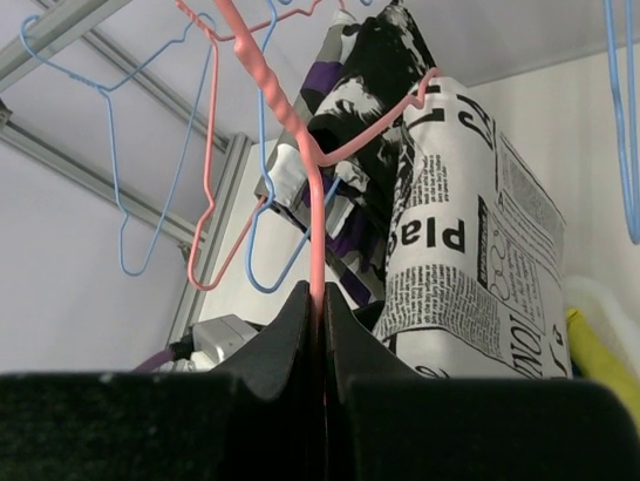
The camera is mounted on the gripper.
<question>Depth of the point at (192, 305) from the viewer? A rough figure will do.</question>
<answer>91 centimeters</answer>
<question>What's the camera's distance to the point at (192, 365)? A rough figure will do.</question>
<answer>24 centimeters</answer>
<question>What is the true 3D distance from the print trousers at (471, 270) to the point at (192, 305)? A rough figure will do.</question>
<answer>76 centimeters</answer>
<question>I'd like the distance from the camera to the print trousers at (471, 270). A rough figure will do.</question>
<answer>24 centimeters</answer>
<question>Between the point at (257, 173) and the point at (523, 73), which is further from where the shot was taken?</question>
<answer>The point at (257, 173)</answer>
